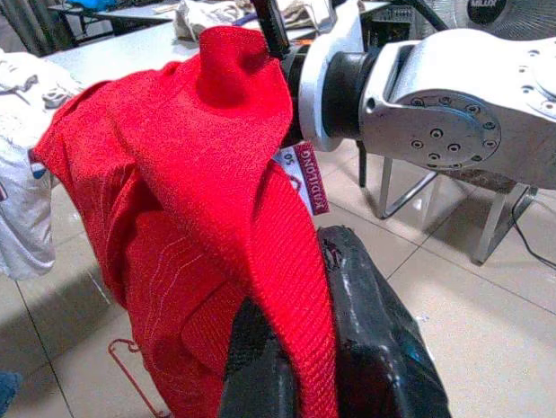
### Is the camera more than 40 centimetres away from the spot at 161,253? Yes or no?
No

### By how much does the camera's distance to the spot at 481,249 exceed its distance to the spot at 17,111 (centimetres)? Just the number.
45.7

### depth of the spot at 30,266
Answer in centimetres. Just the number.
63.9

### what is distance of the spot at 202,79 to the camera
Answer in centimetres. Just the number.
20.4

